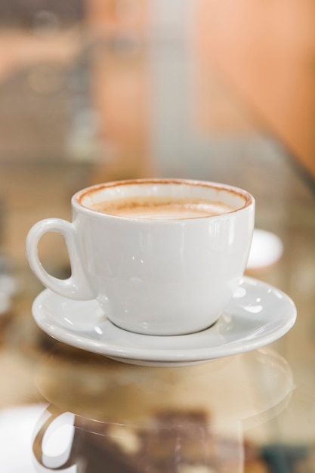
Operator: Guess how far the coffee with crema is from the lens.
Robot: 62.7 cm
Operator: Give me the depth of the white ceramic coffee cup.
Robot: 53.8 cm
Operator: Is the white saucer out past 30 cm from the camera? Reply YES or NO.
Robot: YES
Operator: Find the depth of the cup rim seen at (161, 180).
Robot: 62.9 cm
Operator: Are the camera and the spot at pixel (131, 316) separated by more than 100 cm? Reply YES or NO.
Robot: NO
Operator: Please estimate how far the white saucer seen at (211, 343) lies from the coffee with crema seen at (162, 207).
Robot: 11.1 cm
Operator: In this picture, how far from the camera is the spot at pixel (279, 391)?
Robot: 50.9 cm
